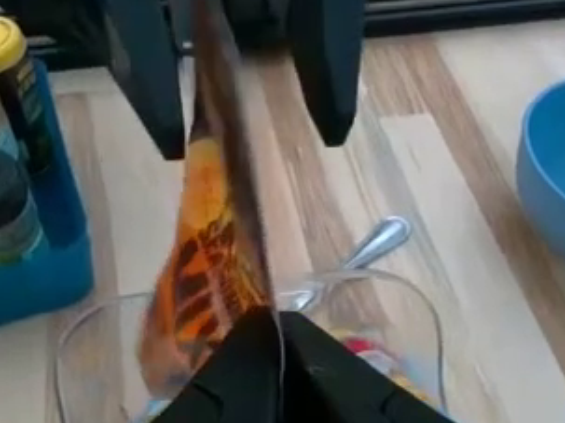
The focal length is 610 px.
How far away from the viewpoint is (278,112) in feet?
1.67

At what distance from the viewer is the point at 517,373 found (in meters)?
0.38

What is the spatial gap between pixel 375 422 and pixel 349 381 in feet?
0.04

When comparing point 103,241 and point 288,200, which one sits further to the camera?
point 288,200

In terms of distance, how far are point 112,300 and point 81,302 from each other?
0.069 ft

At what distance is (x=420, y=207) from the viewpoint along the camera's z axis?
1.489 feet

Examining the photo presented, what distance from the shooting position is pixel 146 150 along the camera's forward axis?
474mm

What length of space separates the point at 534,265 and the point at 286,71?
25.7 centimetres

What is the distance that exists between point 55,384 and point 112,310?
0.194 ft

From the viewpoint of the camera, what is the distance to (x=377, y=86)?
0.54 meters

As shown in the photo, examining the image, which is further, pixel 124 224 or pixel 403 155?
pixel 403 155

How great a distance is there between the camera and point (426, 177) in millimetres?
473

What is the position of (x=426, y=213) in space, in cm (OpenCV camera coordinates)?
(10.2, 0.2, 45.0)

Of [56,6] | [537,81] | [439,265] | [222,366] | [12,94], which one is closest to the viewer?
[222,366]

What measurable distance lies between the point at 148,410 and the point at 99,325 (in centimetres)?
6.9

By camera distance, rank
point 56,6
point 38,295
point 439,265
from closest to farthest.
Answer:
1. point 56,6
2. point 38,295
3. point 439,265

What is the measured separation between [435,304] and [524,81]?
252mm

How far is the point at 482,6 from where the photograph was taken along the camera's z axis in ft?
1.94

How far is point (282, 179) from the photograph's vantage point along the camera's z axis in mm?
463

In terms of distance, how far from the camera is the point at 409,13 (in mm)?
579

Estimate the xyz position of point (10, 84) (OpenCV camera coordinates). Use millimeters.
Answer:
(-180, -84, 386)

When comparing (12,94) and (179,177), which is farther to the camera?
(179,177)

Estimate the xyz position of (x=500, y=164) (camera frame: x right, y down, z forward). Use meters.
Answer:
(0.165, -0.035, 0.485)
